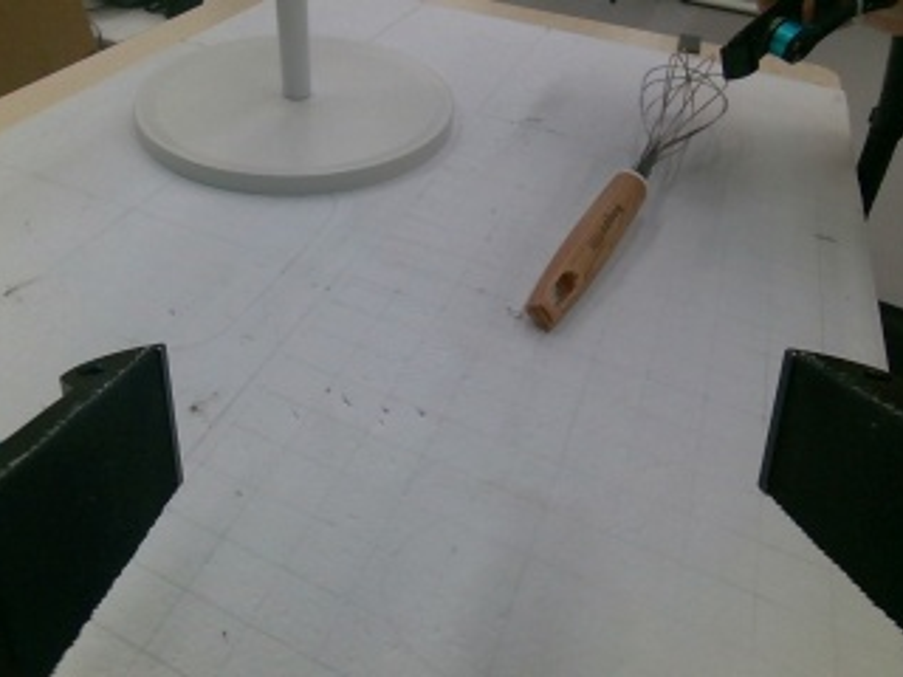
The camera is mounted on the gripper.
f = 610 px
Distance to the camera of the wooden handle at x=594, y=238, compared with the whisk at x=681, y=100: closer.
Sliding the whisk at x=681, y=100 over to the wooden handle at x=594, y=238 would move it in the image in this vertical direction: down.
